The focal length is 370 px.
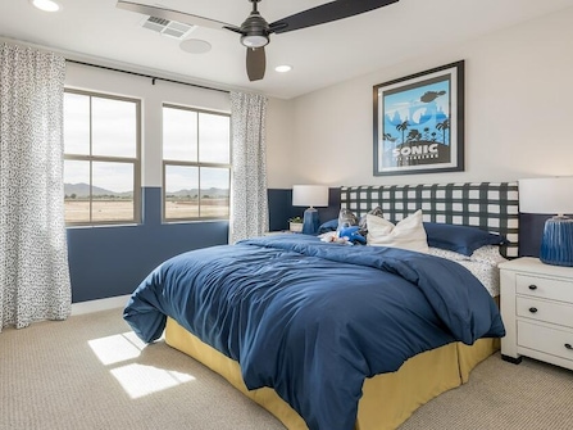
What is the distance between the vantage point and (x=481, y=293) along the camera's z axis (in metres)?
2.33

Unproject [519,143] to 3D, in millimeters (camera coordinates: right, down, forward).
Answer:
(1908, -595, 3319)

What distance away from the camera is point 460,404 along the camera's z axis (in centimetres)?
220

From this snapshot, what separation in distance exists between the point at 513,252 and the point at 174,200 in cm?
336

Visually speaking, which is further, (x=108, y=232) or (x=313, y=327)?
(x=108, y=232)

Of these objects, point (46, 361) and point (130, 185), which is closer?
point (46, 361)

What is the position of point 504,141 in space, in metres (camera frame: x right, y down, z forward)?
(1.84, -0.62, 3.40)

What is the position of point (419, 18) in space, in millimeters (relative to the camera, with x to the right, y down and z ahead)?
(1039, -1560, 3082)

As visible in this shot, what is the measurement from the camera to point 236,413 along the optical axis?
78.0 inches

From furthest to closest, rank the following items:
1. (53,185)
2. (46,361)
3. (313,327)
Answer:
(53,185), (46,361), (313,327)

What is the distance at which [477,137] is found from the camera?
3562mm

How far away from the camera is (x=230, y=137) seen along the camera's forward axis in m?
4.72

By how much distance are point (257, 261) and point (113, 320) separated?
72.5 inches

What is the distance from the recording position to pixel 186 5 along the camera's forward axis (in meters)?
2.67

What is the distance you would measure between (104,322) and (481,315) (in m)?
3.01

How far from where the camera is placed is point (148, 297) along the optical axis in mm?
2658

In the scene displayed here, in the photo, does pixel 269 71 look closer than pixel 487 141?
No

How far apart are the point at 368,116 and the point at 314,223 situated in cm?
138

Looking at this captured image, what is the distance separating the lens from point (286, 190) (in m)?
5.34

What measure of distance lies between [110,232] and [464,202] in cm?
346

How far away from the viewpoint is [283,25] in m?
2.44

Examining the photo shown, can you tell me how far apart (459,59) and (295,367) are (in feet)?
10.8

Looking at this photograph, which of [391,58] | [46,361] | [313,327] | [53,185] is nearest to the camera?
[313,327]
